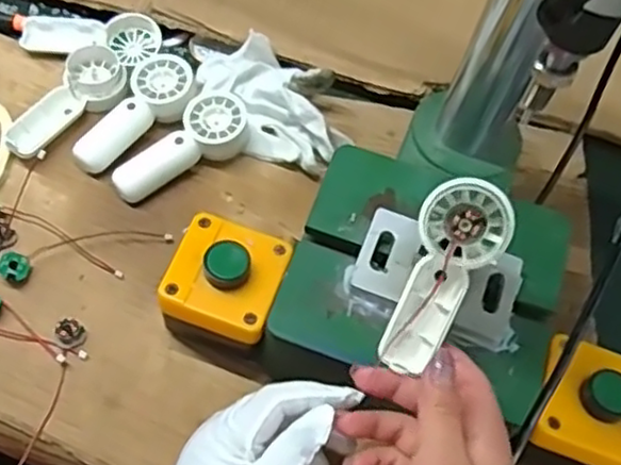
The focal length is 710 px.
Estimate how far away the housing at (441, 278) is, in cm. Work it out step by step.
Endpoints: (496, 186), (379, 360)
True span ~ 11.5 cm
Apparent span = sqrt((496 - 379)**2 + (360 - 186)**2) = 210 px
Depth = focal length * true span / apparent span = 710 * 11.5 / 210 = 38.9 cm
